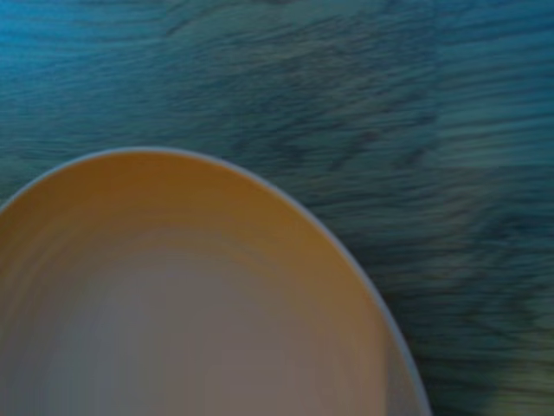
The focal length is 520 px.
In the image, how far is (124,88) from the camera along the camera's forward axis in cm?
20.5

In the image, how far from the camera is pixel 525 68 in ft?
0.487

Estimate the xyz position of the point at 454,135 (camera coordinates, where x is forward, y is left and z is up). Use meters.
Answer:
(0.155, -0.051, 0.022)

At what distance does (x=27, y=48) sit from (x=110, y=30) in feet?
0.151

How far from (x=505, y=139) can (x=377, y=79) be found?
43 mm

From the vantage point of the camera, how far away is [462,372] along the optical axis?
149mm

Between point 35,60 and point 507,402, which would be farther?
point 35,60

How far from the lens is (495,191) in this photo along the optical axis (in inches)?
5.88

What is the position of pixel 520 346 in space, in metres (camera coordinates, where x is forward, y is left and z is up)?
(0.144, -0.065, -0.037)

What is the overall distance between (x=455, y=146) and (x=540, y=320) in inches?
2.11

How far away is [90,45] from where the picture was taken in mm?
213

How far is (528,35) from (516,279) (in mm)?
69

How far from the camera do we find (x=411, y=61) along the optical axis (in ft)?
0.530

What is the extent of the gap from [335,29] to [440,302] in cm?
9.3

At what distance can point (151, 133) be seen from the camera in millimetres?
199

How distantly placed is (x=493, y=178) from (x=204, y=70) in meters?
0.107

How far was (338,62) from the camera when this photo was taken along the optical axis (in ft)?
0.561

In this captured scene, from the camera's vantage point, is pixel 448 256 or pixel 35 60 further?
pixel 35 60

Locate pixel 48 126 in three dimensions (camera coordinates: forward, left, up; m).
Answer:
(0.219, 0.099, 0.035)

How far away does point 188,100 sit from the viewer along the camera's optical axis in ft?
0.634
